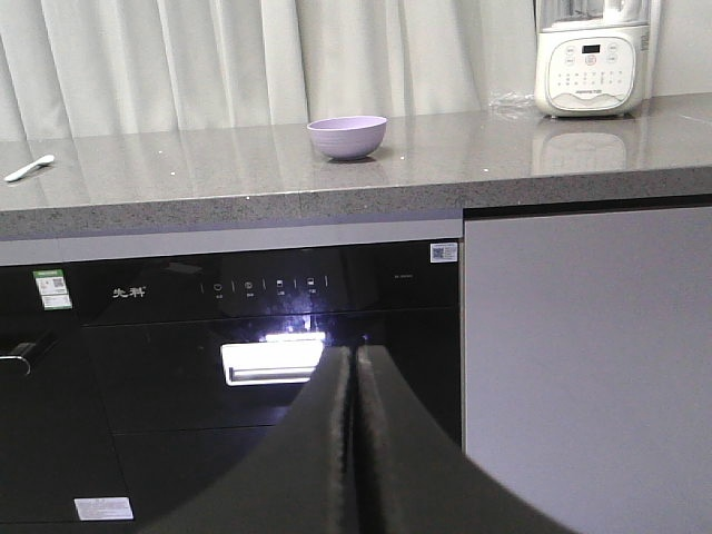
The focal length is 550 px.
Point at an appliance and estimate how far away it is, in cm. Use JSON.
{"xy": [594, 41], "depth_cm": 100.6}
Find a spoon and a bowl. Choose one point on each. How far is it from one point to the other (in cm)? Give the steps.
Spoon: pixel (46, 160), depth ≈ 105.2 cm
Bowl: pixel (342, 138), depth ≈ 85.7 cm
Offset in the image plane ≈ 56.0 cm
Depth offset = 105.2 − 85.7 = 19.5 cm
Total distance = √(offset in the image plane² + depth offset²) = √(56.0² + 19.5²) = 59.3 cm
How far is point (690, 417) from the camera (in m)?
0.88
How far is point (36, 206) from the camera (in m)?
0.78
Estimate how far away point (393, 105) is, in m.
1.33
